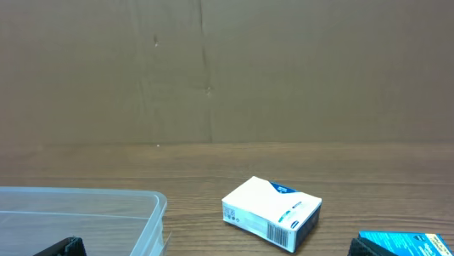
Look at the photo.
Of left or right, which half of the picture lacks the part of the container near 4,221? Right.
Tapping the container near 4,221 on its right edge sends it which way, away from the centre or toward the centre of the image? Away from the centre.
